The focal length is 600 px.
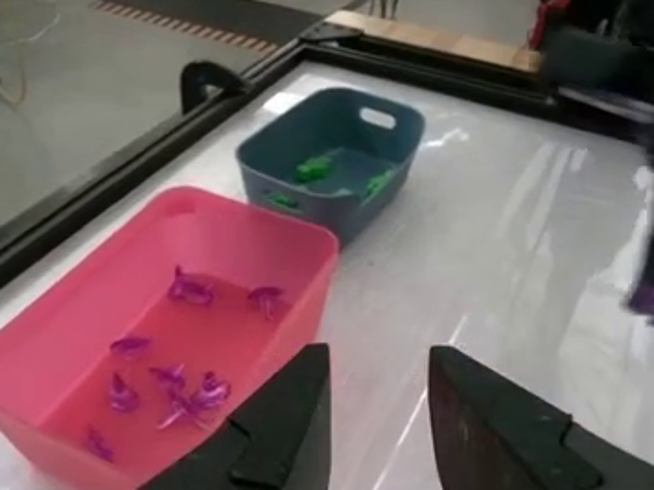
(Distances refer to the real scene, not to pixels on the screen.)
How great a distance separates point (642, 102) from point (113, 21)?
3191mm

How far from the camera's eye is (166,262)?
0.40 metres

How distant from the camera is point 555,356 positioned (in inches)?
14.98

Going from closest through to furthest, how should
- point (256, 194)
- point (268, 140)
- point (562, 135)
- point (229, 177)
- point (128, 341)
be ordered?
point (128, 341) < point (256, 194) < point (268, 140) < point (229, 177) < point (562, 135)

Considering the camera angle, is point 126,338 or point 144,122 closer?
point 126,338

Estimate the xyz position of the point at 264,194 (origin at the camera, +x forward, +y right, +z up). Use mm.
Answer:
(431, -45, 36)

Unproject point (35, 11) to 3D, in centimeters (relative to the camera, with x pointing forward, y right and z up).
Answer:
(308.0, -149.1, 119.1)

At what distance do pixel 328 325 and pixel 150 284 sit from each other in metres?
0.12

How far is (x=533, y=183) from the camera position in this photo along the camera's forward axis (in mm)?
531

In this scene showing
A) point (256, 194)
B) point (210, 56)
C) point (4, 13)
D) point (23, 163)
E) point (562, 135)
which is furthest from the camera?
point (4, 13)

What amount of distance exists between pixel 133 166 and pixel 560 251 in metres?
0.35

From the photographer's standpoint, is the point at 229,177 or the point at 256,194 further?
the point at 229,177

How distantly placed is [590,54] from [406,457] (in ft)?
0.72

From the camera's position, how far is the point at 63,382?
337 mm

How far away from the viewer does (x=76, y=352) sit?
1.122 ft

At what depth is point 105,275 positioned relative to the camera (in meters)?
0.35

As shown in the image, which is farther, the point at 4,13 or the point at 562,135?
the point at 4,13

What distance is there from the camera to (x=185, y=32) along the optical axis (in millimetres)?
2938

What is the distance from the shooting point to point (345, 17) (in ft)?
2.64

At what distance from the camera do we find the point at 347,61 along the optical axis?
693 millimetres

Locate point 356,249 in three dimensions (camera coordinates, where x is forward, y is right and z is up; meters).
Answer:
(0.455, 0.022, -0.004)

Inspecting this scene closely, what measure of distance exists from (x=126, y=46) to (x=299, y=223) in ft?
8.99

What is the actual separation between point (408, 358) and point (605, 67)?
0.20 m
